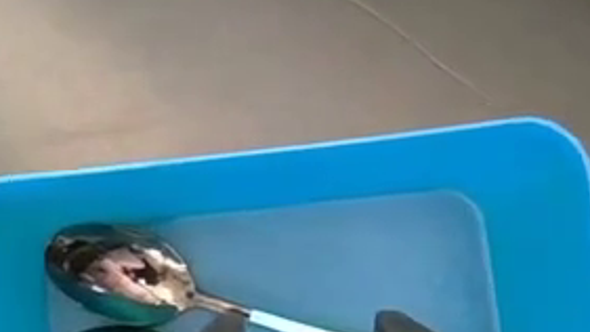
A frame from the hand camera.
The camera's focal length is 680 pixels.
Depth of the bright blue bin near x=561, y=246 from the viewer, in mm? 222 mm, roughly.
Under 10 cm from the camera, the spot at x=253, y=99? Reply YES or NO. NO
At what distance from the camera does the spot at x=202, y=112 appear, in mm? Close to 275 mm.
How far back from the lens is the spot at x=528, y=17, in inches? Depth: 11.7 in.
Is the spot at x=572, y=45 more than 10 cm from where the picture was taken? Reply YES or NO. YES
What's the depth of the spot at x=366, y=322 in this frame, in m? It's roughly 0.261 m from the lens.
